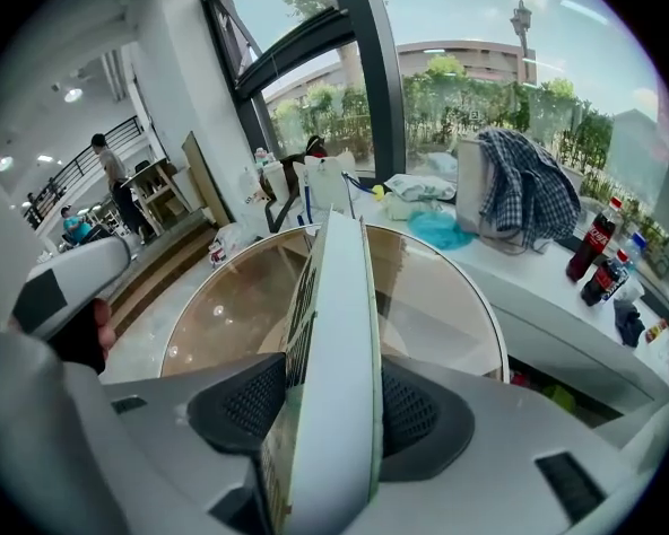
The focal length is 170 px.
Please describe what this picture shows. A gripper holds a thin, pale, flat-edged object above a glass table, beside a white window ledge with cloths, bags and drinks, while people are visible in the background on the left.
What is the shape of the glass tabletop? The glass tabletop is round.
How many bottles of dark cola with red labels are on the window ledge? There are two bottles of dark cola with red labels on the window ledge.
Which is at a greater distance from the camera, the spot at (337, 357) or the surface at (349, 300)? Tell me briefly. Farther: the surface at (349, 300)
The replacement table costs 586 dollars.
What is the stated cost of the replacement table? The stated cost of the replacement table is 586 dollars.
